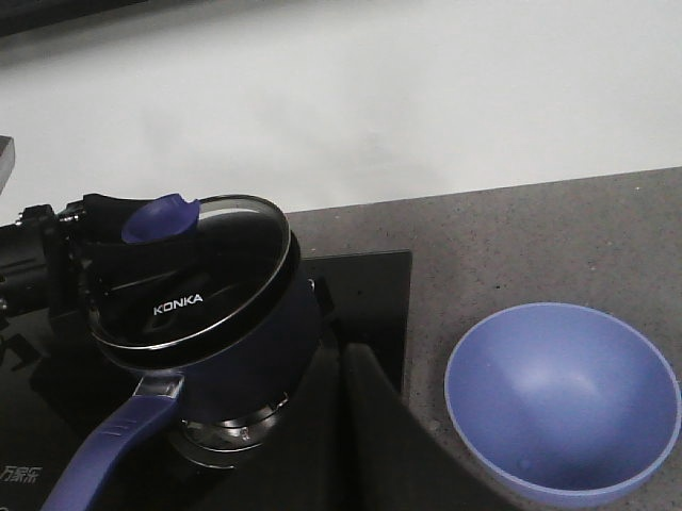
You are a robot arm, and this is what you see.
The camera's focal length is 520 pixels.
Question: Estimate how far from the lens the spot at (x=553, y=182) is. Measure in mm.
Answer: roughly 624 mm

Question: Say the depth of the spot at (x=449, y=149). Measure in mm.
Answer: roughly 631 mm

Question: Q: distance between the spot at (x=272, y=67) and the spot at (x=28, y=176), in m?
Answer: roughly 0.378 m

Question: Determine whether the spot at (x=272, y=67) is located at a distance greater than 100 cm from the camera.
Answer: no

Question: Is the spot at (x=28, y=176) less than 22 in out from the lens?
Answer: no

